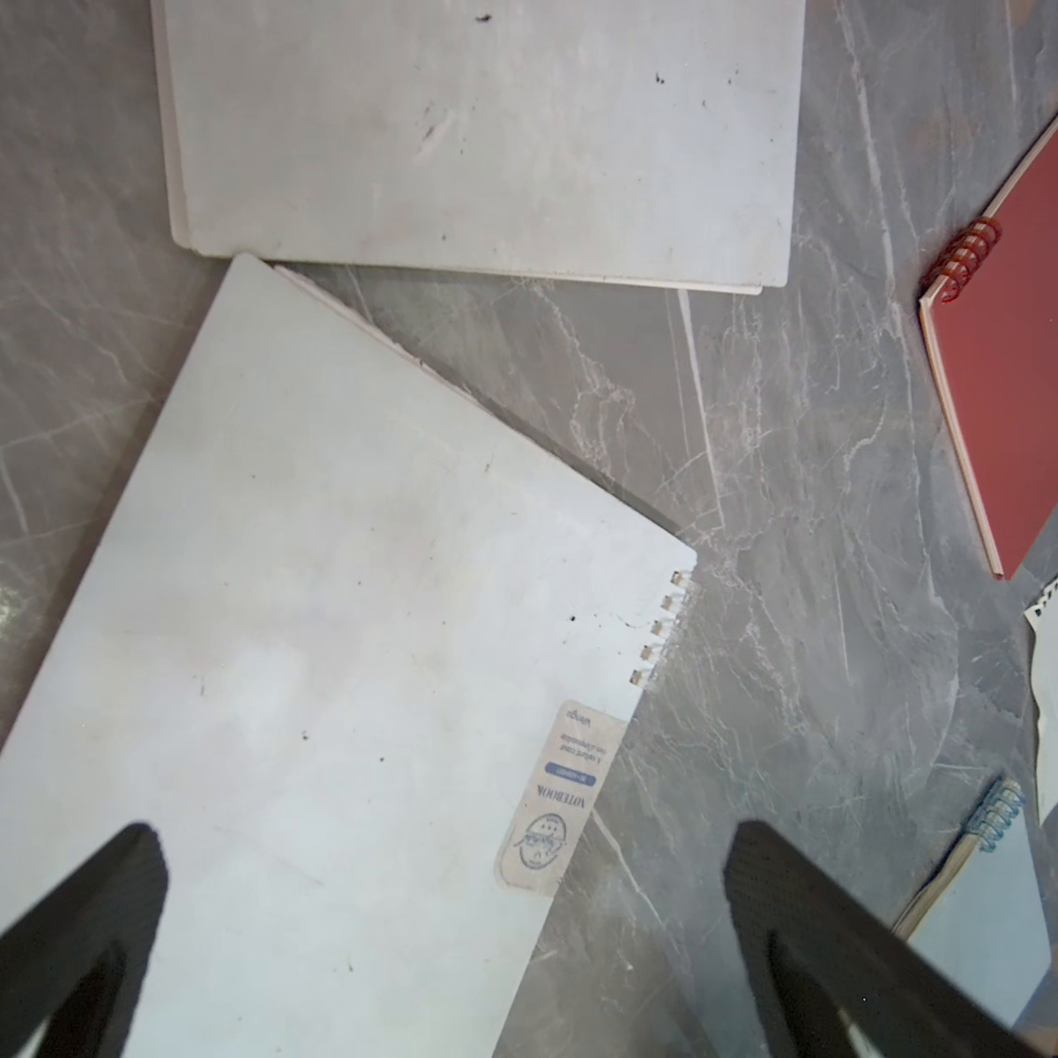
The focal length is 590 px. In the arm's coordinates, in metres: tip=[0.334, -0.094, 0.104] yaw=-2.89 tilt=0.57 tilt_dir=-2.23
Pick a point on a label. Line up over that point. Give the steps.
Label: pixel (583, 743)
Spot straight below the gripper: (316, 671)
Error right in the image ~ 0.095 m
Error up in the image ~ -0.041 m
Image right, in the arm's axes = (cos(yaw), sin(yaw)) = (cos(-2.89), sin(-2.89)) = (-0.969, -0.249)
Image up, in the arm's axes = (-sin(yaw), cos(yaw)) = (0.249, -0.969)
Move = error right * image right + error up * image up = 0.095 * (-0.969, -0.249) + (-0.041) * (0.249, -0.969) = (-0.102, 0.016) m
Target = tip + move = (0.334, -0.094) + (-0.102, 0.016) = (0.232, -0.078) m
Length of the move = sqrt((-0.102)**2 + 0.016**2) = 0.103 m
Lined up before the move (within 0.02 m)? 0.103 >= 0.02, so no
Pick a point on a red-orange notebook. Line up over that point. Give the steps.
Red-orange notebook: pixel (1053, 295)
Spot straight below the gripper: (316, 671)
Error right in the image ~ 0.413 m
Error up in the image ~ 0.136 m
Image right, in the arm's axes = (cos(yaw), sin(yaw)) = (cos(-2.89), sin(-2.89)) = (-0.969, -0.249)
Image up, in the arm's axes = (-sin(yaw), cos(yaw)) = (0.249, -0.969)
Move = error right * image right + error up * image up = 0.413 * (-0.969, -0.249) + 0.136 * (0.249, -0.969) = (-0.366, -0.235) m
Target = tip + move = (0.334, -0.094) + (-0.366, -0.235) = (-0.032, -0.329) m
Length of the move = sqrt((-0.366)**2 + (-0.235)**2) = 0.435 m
Lined up before the move (within 0.02 m)? 0.435 >= 0.02, so no
